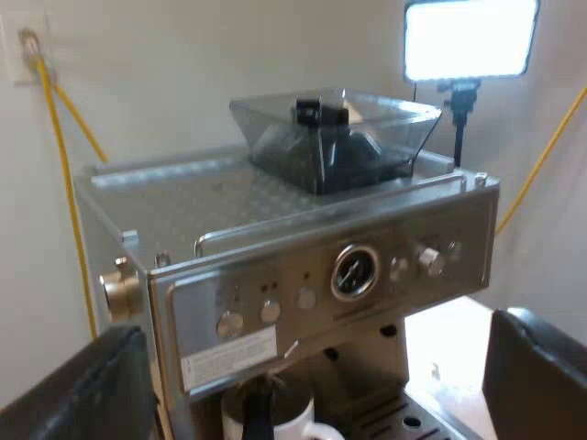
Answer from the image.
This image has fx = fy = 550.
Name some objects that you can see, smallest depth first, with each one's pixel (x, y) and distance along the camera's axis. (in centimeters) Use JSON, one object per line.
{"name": "silver espresso machine", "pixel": [232, 272], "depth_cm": 35.3}
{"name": "transparent bean hopper", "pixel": [326, 140], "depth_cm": 44.3}
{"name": "wall outlet", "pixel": [19, 73], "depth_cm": 82.1}
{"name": "yellow power cable", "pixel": [83, 126], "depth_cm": 88.2}
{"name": "yellow power cable", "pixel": [539, 163], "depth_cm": 132.6}

